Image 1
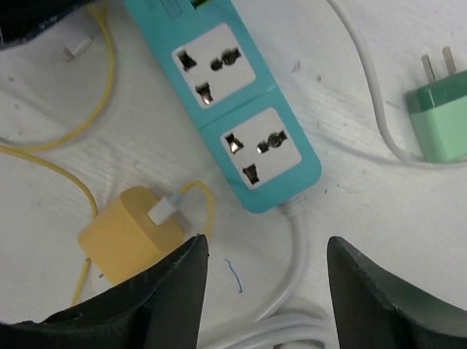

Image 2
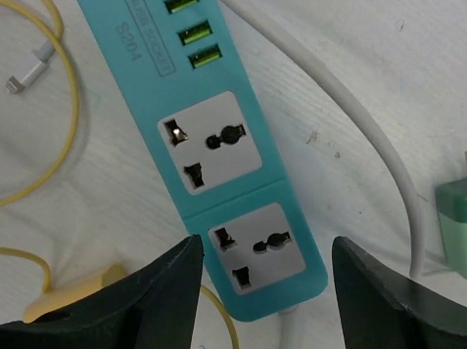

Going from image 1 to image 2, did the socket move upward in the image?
no
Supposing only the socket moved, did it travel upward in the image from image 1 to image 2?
no
